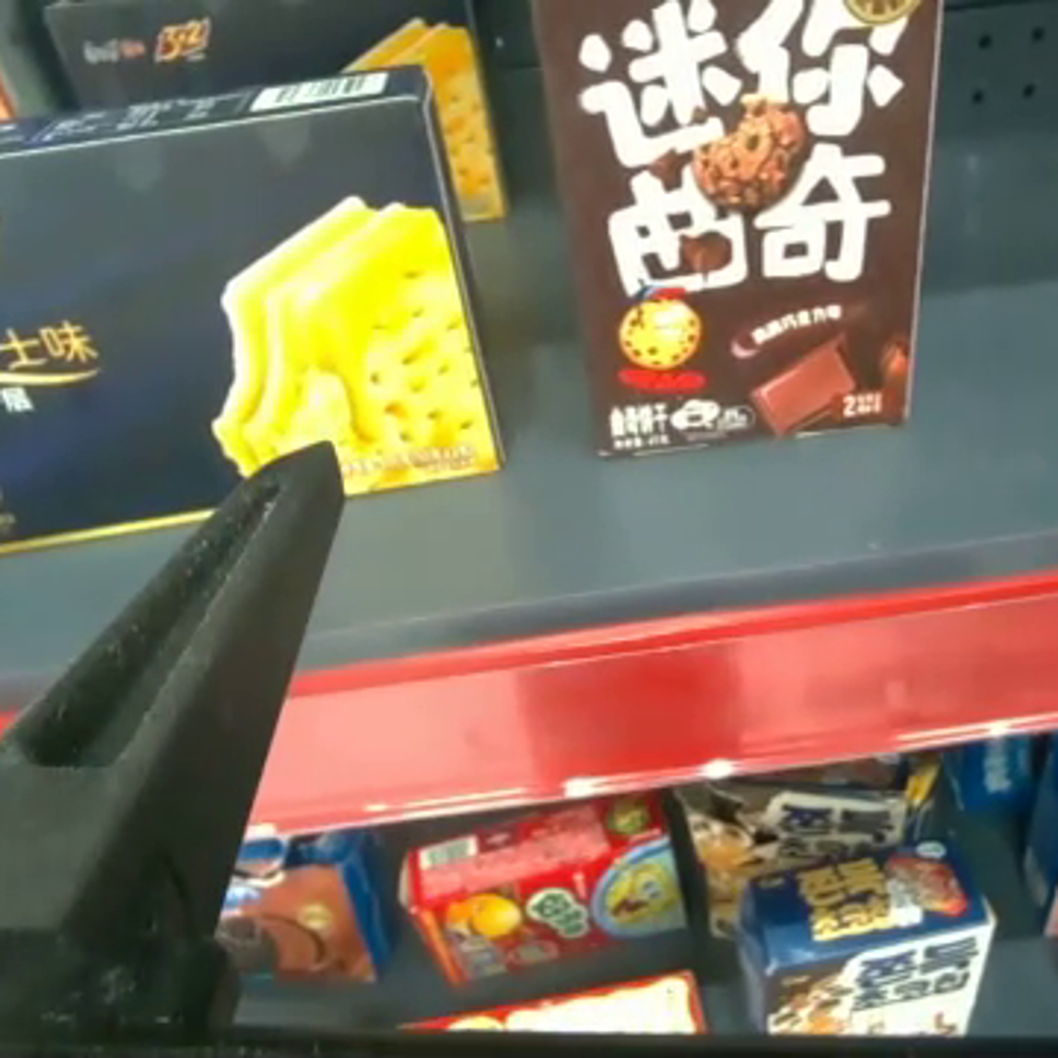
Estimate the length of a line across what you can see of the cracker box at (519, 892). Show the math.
True size ~ 14.7 cm
Endpoints: (415, 920), (671, 853)
Size in the image = sqrt((671 - 415)**2 + (920 - 853)**2) = 265 px
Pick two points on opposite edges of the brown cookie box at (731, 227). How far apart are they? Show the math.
True size ~ 8.9 cm
Endpoints: (571, 227), (921, 227)
Size in the image = 921 - 571 = 350 px
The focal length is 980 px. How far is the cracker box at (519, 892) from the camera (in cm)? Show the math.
Distance from the camera = focal length * true size / size in the image = 980 * 14.7 / 265 = 54.4 cm
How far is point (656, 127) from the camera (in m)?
0.227
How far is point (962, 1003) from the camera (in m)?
0.483
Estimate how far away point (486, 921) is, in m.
0.554
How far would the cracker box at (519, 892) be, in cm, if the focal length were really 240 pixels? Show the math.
Distance from the camera = focal length * true size / size in the image = 240 * 14.7 / 265 = 13.3 cm
